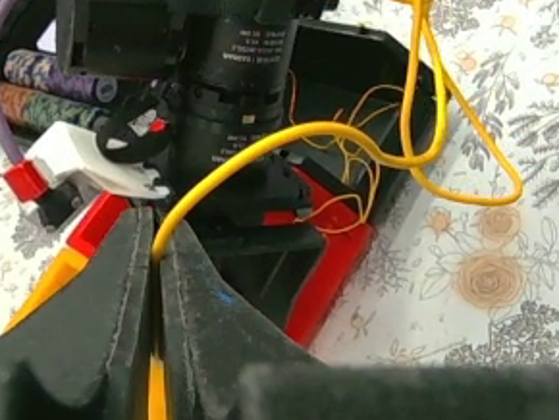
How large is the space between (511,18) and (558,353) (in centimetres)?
26.6

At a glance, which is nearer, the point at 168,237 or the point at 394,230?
the point at 168,237

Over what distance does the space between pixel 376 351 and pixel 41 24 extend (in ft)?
1.68

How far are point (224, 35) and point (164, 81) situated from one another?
0.04m

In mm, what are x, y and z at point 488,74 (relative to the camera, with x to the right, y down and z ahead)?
(155, -103, 588)

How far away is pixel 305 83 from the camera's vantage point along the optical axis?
0.64 meters

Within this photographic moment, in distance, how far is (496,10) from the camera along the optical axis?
0.61 meters

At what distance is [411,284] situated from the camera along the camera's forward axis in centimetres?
52.7

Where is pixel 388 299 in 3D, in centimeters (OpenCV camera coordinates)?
(7.0, 5.8, 52.7)

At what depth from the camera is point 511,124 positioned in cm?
56.0

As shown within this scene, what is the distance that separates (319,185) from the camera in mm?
512

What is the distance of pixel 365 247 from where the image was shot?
21.05 inches

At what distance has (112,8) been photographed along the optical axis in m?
0.33

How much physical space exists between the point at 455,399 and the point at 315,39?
563mm

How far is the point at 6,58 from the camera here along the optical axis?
2.468 ft

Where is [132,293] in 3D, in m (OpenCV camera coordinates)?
(-0.019, 0.011, 0.099)

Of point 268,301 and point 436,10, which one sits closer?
point 268,301

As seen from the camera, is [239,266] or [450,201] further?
[450,201]

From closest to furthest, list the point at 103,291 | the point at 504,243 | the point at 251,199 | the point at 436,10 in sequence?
the point at 103,291, the point at 251,199, the point at 504,243, the point at 436,10

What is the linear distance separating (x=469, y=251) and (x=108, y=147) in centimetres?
25.9

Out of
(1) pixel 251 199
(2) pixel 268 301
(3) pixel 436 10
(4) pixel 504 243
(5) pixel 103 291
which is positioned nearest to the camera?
(5) pixel 103 291

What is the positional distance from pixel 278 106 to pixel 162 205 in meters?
0.08

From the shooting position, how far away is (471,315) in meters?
0.50
